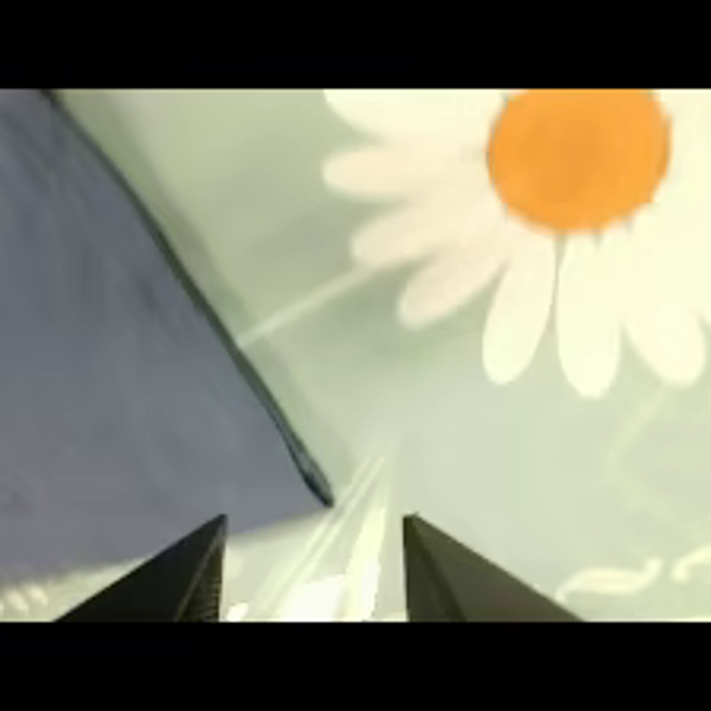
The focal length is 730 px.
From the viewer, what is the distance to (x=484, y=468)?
221 mm

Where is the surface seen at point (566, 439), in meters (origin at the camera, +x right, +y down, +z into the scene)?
(0.073, 0.013, 0.206)

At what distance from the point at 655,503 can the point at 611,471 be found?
0.049 feet

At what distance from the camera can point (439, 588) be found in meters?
0.161

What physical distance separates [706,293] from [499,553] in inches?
4.02

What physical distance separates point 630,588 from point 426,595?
8.6 centimetres

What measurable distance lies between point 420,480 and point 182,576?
10.3cm

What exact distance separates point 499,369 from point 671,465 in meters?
0.052

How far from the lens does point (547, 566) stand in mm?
230

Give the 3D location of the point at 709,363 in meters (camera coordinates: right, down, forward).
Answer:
(0.099, -0.008, 0.181)

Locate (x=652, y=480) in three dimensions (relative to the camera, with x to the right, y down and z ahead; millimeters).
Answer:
(95, 24, 202)

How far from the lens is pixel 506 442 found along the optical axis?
21.4cm

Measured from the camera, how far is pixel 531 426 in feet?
0.684

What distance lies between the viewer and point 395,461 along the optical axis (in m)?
0.233

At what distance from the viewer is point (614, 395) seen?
0.194 metres

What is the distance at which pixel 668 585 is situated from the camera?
215mm

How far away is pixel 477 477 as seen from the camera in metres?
0.224

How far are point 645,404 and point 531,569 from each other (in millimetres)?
69
